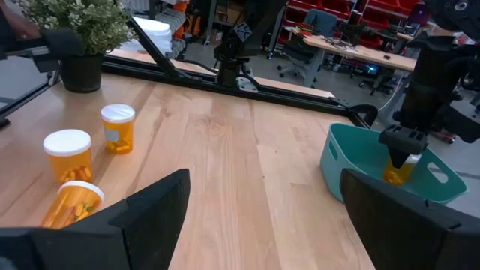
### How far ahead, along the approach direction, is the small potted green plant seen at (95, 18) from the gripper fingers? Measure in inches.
Around 13.3in.

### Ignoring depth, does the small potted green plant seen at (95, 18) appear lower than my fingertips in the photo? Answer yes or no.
No.

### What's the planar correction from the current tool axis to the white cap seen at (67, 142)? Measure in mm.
Left: 209mm, down: 48mm.

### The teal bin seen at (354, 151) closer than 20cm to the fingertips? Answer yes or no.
No.

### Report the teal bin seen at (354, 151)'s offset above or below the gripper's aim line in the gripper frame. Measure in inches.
Down: 5.5in.

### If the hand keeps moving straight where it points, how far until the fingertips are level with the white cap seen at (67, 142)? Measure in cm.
Around 15.8cm.

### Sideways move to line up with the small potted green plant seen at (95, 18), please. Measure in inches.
Left: 9.8in.

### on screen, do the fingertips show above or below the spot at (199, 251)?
Above.

